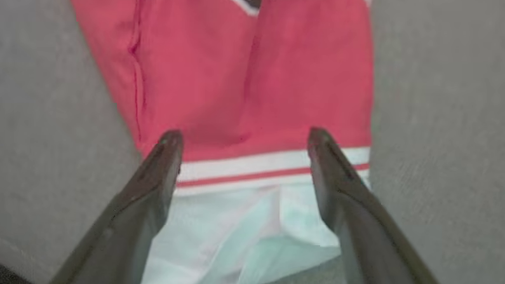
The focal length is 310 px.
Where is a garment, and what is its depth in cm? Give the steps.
Location: (213, 68)
Edge pixels: (107, 84), (370, 10)
Size in pixels = √((370 − 107)² + (84 − 10)²) = 273 px
Physical size ≈ 14.9 cm
Depth = focal length × physical size ÷ size in pixels = 310 × 14.9 ÷ 273 = 16.9 cm
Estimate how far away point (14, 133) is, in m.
0.175
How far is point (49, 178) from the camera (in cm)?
17.4
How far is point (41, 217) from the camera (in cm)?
17.3
